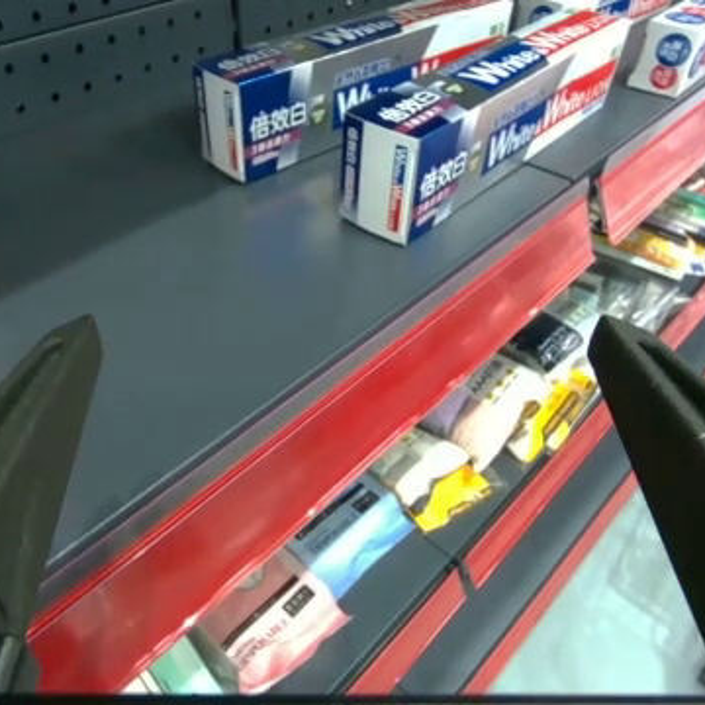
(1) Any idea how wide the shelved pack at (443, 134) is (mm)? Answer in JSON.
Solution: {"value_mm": 68}
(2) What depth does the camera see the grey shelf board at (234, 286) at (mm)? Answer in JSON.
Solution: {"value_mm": 297}
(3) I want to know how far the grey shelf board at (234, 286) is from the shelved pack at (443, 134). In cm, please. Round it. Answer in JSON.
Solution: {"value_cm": 12}
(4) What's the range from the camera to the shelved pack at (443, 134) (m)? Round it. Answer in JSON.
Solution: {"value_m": 0.29}
